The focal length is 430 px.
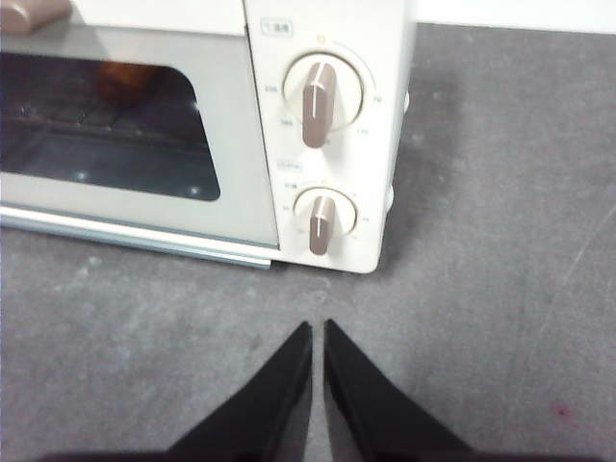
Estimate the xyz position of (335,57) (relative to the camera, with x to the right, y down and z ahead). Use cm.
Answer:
(0.8, -7.1, 17.9)

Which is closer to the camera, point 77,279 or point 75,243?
point 77,279

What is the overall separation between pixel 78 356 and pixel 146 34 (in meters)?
0.201

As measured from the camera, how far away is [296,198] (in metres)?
0.244

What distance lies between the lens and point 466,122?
1.437ft

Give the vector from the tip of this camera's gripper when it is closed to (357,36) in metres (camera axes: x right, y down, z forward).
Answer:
(0.015, -0.105, 0.047)

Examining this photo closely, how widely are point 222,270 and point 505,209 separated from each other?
0.752 feet

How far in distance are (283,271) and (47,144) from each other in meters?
0.170

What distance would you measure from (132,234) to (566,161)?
36.8cm

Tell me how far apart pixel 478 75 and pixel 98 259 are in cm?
43.8

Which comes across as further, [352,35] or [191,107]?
[191,107]

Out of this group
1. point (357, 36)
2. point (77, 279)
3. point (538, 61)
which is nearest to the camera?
point (357, 36)

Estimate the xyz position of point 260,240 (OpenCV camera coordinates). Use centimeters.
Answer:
(-3.6, 0.7, 28.5)

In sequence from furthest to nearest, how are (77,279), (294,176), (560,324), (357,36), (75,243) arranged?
(75,243), (77,279), (560,324), (294,176), (357,36)

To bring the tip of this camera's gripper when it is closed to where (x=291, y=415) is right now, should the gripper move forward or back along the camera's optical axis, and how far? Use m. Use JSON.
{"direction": "back", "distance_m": 0.044}

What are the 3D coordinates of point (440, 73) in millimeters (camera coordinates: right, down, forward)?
(145, -182, 507)

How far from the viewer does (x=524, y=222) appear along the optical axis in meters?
0.341

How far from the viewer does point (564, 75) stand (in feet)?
1.624

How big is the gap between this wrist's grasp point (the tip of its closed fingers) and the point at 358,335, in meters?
0.163

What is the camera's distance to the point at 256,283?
1.018ft

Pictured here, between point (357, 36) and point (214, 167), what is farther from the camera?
point (214, 167)

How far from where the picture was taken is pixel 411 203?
1.183 feet

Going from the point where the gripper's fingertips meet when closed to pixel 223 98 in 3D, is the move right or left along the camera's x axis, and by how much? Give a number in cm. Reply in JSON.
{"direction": "left", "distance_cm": 4.5}

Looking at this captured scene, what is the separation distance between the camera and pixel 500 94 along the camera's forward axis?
18.53 inches

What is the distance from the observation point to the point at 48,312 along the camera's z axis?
0.298 metres

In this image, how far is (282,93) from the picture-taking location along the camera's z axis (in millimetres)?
197

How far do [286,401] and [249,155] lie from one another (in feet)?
0.563
